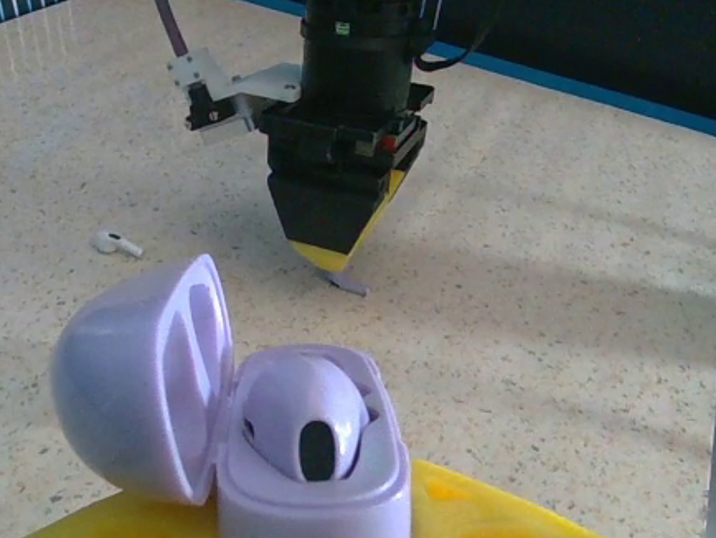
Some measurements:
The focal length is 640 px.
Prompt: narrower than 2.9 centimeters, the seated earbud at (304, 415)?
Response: yep

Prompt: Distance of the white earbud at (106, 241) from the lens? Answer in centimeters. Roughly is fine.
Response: 40 centimeters

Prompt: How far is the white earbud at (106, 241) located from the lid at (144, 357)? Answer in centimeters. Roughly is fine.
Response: 36 centimeters

